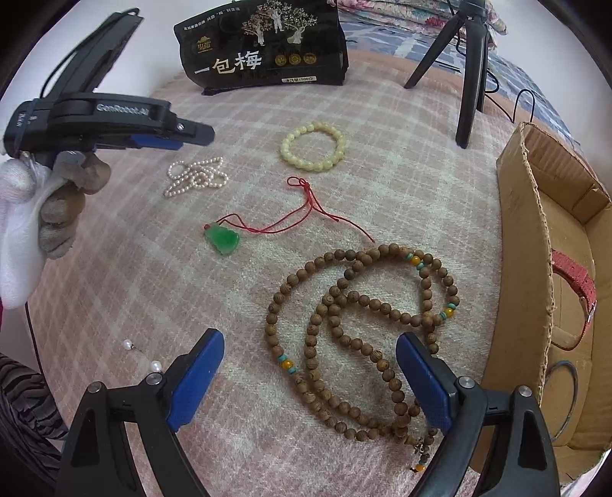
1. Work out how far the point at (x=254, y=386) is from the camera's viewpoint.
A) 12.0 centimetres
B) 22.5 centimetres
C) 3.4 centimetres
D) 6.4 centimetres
A
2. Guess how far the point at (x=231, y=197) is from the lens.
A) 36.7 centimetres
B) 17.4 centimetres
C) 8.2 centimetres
B
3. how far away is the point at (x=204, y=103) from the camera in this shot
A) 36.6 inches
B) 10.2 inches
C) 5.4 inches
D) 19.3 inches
B
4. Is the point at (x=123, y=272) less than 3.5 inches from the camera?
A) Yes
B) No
B
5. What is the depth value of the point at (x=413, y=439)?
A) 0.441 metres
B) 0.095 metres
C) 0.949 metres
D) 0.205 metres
B
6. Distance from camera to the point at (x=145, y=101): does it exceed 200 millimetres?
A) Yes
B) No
B
